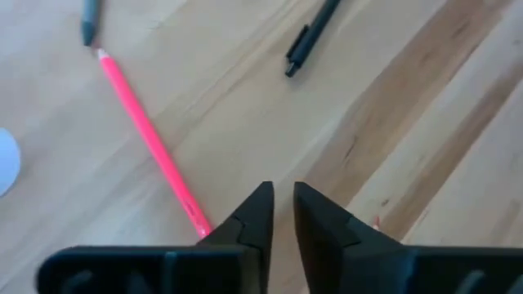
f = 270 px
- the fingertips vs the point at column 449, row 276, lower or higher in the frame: higher
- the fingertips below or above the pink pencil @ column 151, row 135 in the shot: below
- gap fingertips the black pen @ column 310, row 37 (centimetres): 13.0
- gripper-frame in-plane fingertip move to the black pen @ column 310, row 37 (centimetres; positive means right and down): 2.4, -6.6
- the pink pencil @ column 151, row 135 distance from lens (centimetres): 16.4
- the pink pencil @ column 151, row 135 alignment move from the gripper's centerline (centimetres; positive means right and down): -8.0, -0.8
